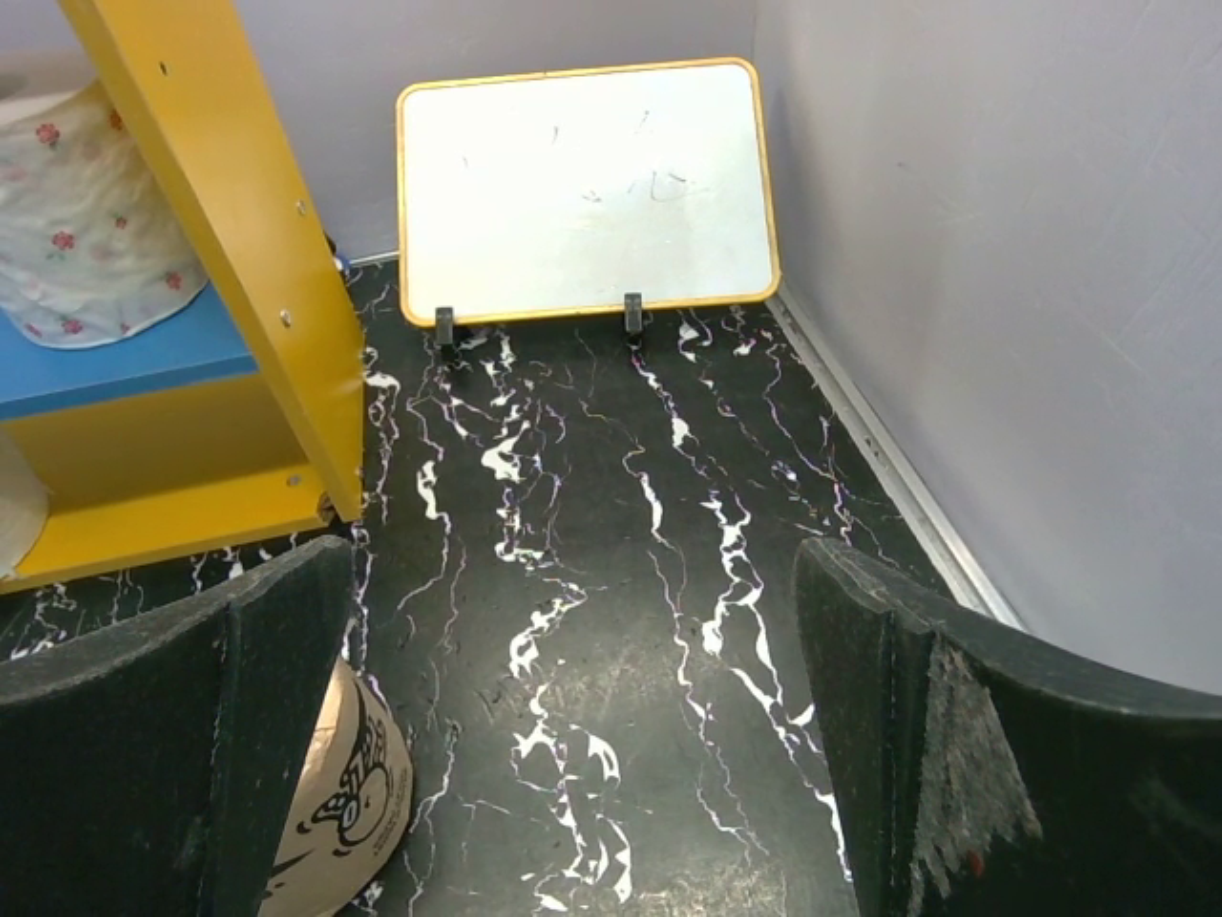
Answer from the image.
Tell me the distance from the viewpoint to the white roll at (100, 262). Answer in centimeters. 37.3
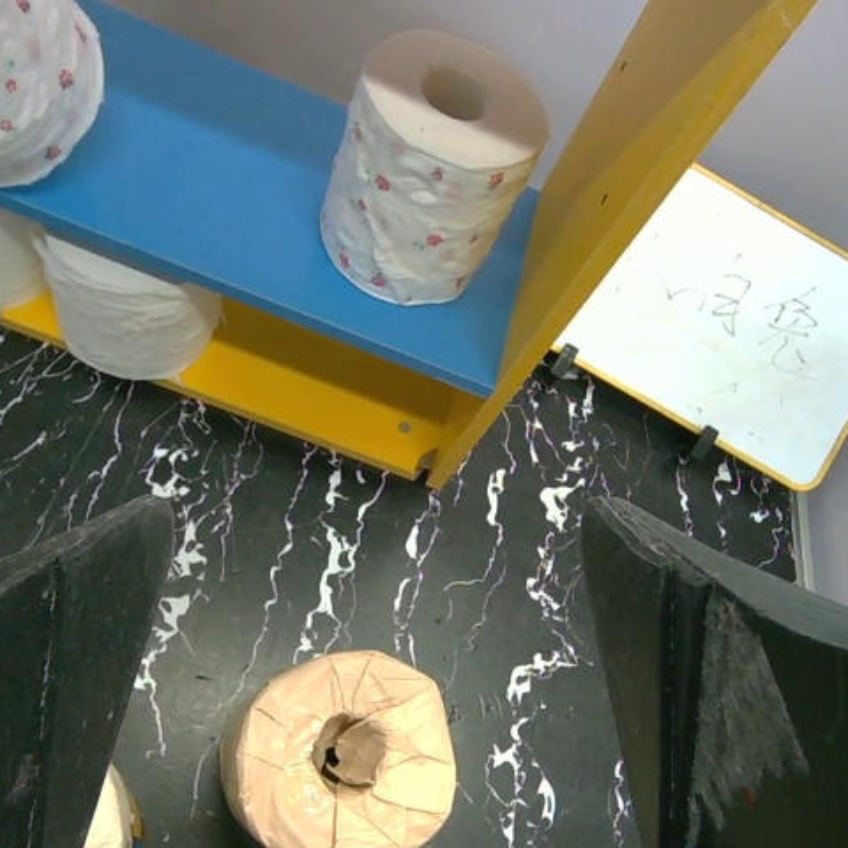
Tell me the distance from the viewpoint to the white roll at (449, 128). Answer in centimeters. 35.1
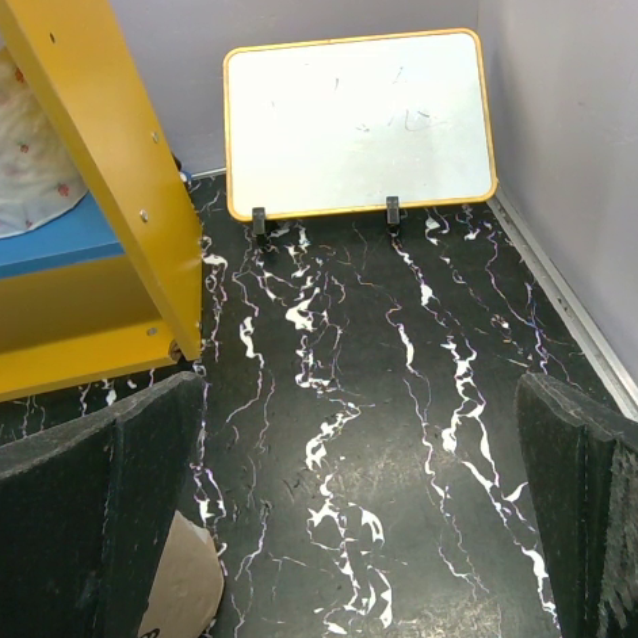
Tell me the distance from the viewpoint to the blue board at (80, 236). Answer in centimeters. 39.3
